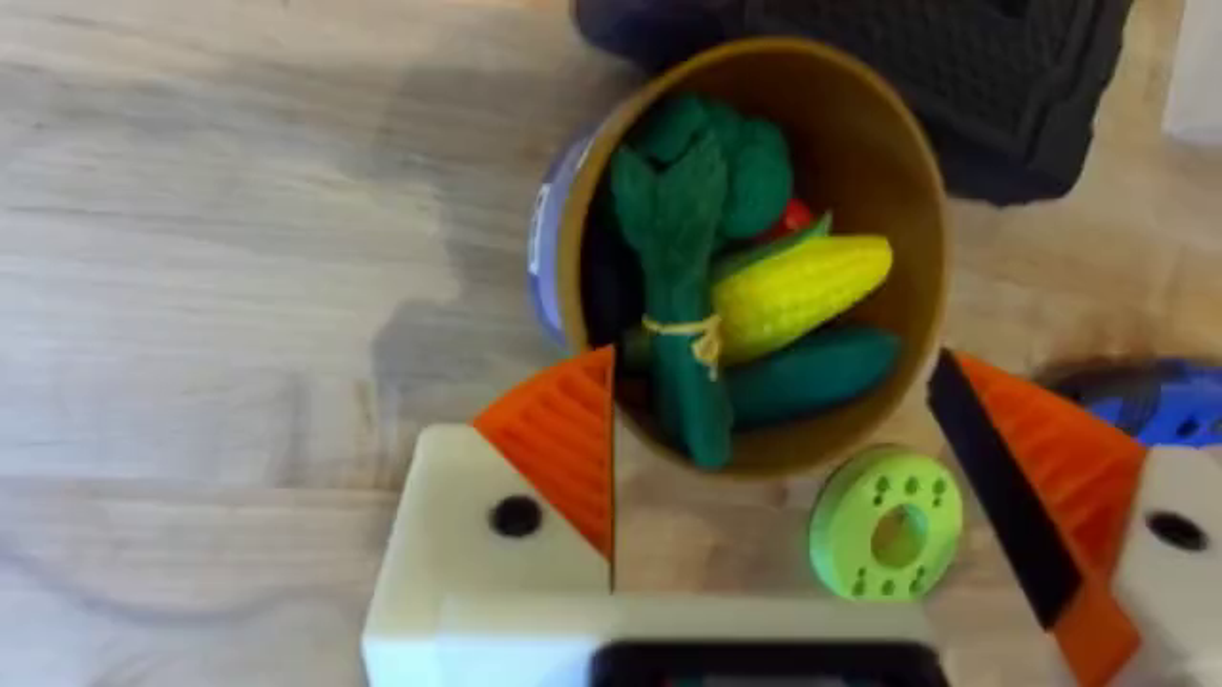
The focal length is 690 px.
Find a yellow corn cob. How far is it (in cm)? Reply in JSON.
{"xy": [804, 285], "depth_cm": 21.6}
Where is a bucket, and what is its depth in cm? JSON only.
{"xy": [791, 83], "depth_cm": 22.1}
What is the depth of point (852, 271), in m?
0.214
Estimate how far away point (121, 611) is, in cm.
26.0
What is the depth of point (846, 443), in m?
0.235
